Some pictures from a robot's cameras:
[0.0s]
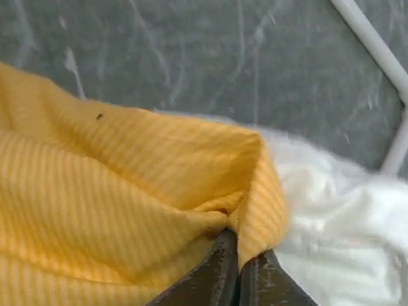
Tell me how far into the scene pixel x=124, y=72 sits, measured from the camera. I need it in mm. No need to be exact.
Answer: 501 mm
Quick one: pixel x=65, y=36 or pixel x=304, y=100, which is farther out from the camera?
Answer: pixel x=304, y=100
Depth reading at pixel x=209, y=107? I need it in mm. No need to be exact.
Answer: 545 mm
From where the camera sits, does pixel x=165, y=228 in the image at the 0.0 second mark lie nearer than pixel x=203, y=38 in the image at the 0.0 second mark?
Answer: yes
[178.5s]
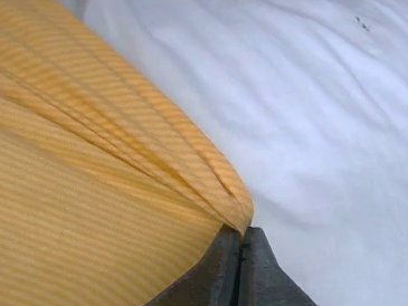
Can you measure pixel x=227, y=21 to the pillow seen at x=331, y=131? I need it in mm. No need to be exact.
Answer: 70 mm
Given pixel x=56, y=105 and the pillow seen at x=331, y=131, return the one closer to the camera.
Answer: pixel x=56, y=105
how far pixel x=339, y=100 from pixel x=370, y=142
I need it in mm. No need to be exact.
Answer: 26 mm
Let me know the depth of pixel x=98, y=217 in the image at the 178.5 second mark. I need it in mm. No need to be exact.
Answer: 160 mm
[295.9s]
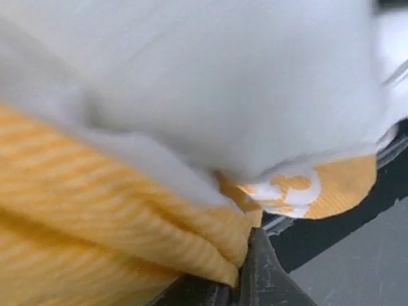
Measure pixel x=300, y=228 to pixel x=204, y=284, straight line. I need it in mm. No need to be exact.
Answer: 320 mm
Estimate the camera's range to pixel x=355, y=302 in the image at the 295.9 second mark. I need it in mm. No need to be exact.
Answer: 446 mm
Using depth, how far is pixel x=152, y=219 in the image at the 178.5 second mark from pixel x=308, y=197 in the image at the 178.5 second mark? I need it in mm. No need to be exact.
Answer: 76 mm
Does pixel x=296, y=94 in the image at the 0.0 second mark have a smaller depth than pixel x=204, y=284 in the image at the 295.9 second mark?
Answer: no
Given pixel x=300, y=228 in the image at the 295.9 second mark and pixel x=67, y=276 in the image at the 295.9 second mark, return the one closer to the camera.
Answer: pixel x=67, y=276 in the image at the 295.9 second mark
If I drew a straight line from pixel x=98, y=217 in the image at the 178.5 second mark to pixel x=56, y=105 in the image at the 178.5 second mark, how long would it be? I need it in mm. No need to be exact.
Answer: 40 mm
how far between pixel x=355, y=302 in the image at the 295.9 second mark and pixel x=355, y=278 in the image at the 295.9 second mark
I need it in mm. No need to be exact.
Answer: 28 mm
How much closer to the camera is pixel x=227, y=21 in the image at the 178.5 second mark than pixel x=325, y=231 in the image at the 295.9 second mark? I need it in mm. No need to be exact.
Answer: 185 mm
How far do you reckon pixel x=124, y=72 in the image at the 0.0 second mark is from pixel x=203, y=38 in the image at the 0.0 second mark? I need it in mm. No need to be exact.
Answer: 105 mm
